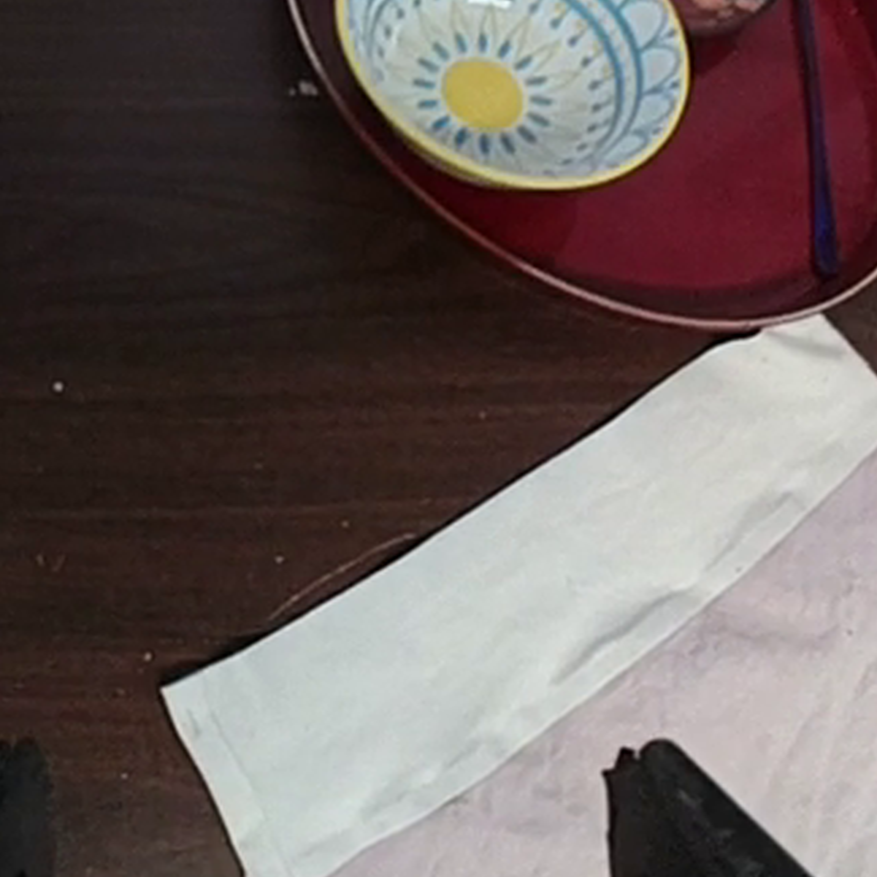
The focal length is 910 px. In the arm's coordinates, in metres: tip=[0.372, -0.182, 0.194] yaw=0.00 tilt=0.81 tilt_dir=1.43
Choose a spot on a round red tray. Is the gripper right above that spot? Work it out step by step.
Round red tray: at (694, 239)
Where the gripper would land: (252, 708)
Error right in the picture ≈ 0.166 m
Error up in the picture ≈ 0.167 m
Picture right, in the arm's axes = (cos(yaw), sin(yaw)) = (cos(0.00), sin(0.00)) = (1.000, 0.000)
Picture up, in the arm's axes = (-sin(yaw), cos(yaw)) = (0.000, 1.000)
Move = error right × picture right + error up × picture up = 0.166 × (1.000, 0.000) + 0.167 × (0.000, 1.000) = (0.166, 0.167) m
Target = tip + move = (0.372, -0.182) + (0.166, 0.167) = (0.538, -0.015) m
Length of the move = √(0.166² + 0.167²) = 0.235 m
Lined up (within 0.02 m)? 0.235 ≥ 0.02, so no
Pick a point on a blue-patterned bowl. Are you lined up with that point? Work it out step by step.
Blue-patterned bowl: at (507, 31)
Where the gripper would land: (252, 708)
Error right in the picture ≈ 0.089 m
Error up in the picture ≈ 0.240 m
Picture right, in the arm's axes = (cos(yaw), sin(yaw)) = (cos(0.00), sin(0.00)) = (1.000, 0.000)
Picture up, in the arm's axes = (-sin(yaw), cos(yaw)) = (0.000, 1.000)
Move = error right × picture right + error up × picture up = 0.089 × (1.000, 0.000) + 0.240 × (0.000, 1.000) = (0.089, 0.240) m
Target = tip + move = (0.372, -0.182) + (0.089, 0.240) = (0.461, 0.058) m
Length of the move = √(0.089² + 0.240²) = 0.256 m
Lined up (within 0.02 m)? 0.256 ≥ 0.02, so no
